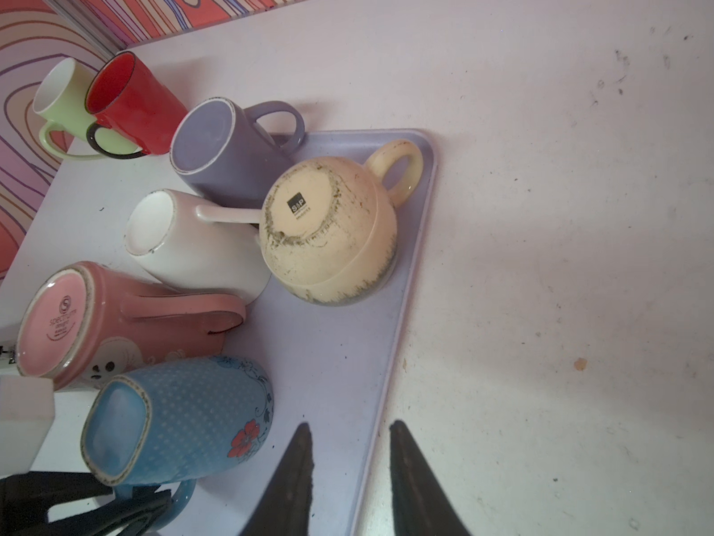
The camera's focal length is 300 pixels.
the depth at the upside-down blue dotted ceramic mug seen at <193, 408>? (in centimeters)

18.6

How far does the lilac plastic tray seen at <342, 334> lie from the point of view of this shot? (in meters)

0.248

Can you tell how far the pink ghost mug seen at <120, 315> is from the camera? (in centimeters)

19.7

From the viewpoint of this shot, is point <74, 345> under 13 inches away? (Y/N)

Y

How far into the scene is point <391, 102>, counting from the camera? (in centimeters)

30.7

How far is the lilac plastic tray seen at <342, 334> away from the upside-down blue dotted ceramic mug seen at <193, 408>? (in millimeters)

114

